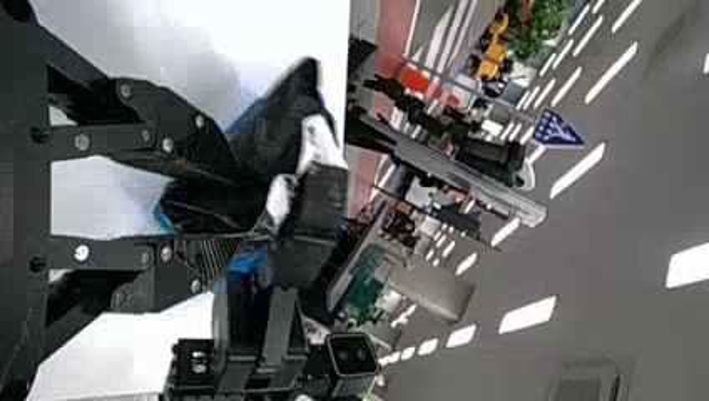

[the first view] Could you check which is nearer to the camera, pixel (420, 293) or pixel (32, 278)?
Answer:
pixel (32, 278)
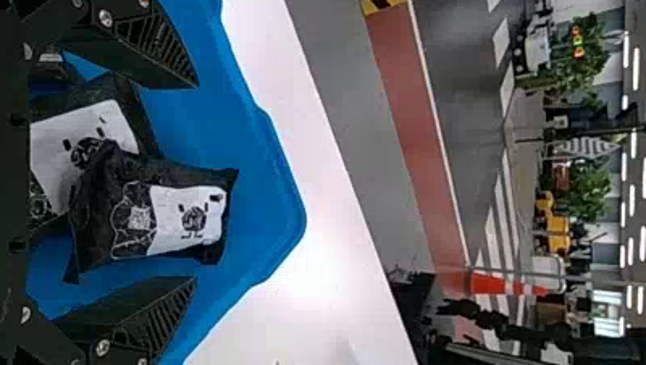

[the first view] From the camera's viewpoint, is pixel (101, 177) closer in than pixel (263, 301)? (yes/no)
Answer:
no
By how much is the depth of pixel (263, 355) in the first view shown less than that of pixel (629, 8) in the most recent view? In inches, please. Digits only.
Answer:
336.4
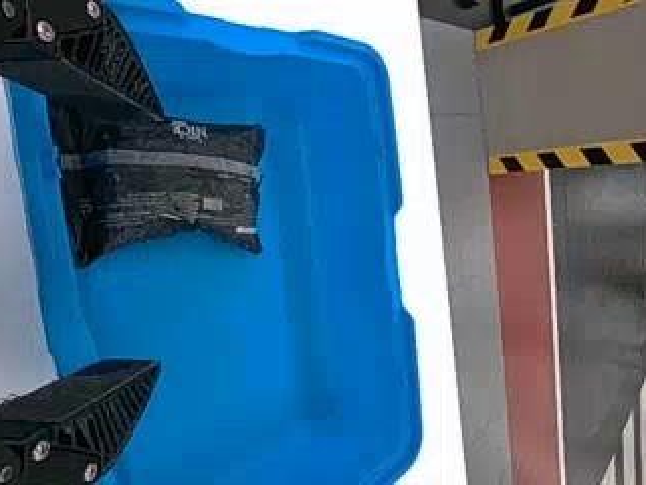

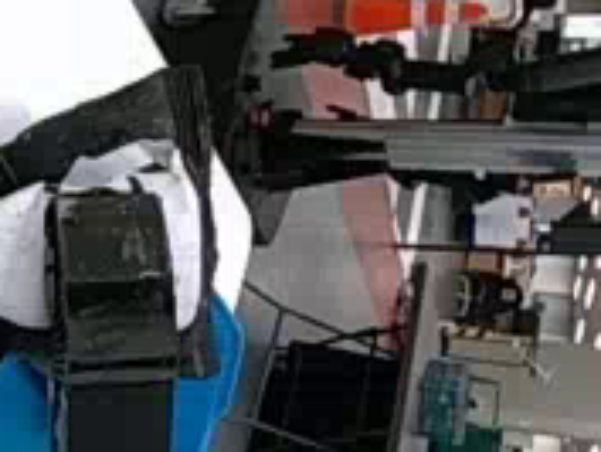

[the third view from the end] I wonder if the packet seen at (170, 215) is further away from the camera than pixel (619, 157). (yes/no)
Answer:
no
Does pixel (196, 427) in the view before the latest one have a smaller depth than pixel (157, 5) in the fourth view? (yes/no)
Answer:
yes
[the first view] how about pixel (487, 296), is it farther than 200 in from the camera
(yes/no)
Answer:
yes
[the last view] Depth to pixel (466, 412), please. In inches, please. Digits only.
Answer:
101.7
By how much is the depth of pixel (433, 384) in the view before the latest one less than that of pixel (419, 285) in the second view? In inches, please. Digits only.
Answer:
60.8
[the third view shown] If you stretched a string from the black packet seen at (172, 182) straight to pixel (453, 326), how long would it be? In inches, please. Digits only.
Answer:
79.4
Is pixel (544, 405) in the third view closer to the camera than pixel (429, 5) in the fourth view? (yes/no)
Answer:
yes
